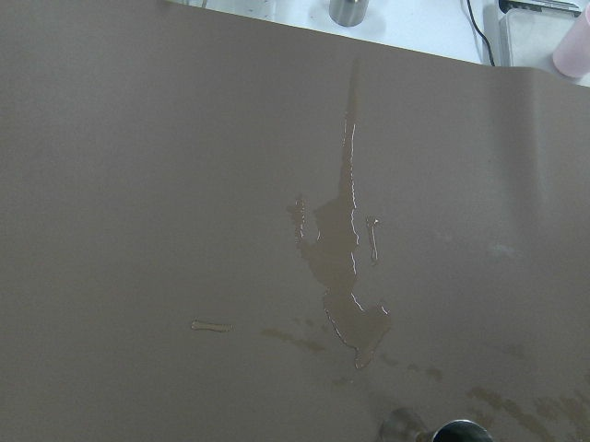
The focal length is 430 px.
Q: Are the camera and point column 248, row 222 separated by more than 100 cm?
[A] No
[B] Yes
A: A
